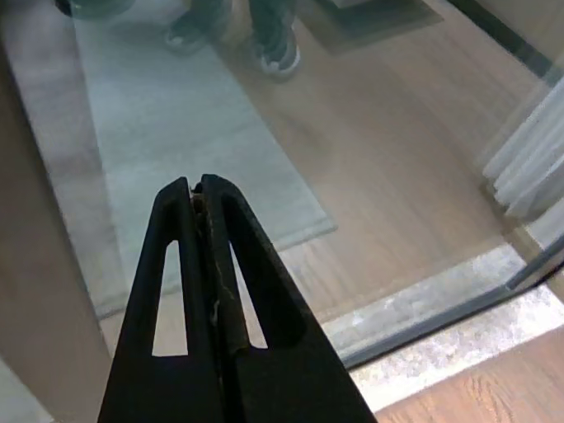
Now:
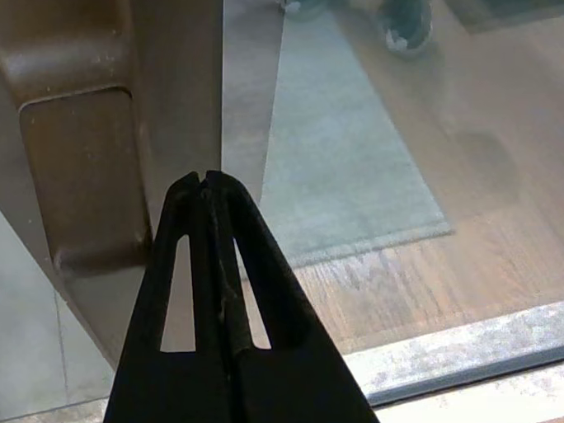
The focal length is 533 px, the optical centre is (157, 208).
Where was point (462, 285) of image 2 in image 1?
[349, 274]
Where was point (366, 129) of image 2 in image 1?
[251, 145]
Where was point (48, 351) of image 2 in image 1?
out of view
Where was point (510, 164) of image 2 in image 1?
[377, 163]
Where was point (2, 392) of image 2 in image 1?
out of view
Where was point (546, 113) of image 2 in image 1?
[400, 116]
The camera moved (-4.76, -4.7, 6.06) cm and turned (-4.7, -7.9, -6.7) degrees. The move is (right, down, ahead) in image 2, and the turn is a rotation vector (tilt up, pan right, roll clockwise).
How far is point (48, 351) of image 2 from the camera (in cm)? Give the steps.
Match in image 1: out of view, so can't triangulate
Estimated depth ≈ 117.2 cm
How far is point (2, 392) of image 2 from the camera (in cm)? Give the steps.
Match in image 1: out of view, so can't triangulate
Estimated depth ≈ 114.0 cm
